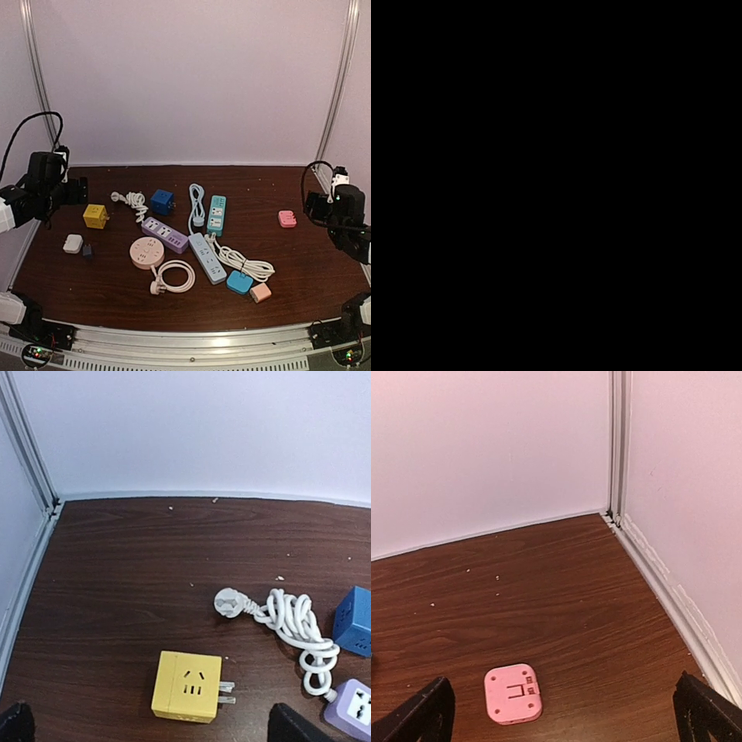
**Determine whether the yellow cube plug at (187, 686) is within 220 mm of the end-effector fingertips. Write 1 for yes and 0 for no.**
1

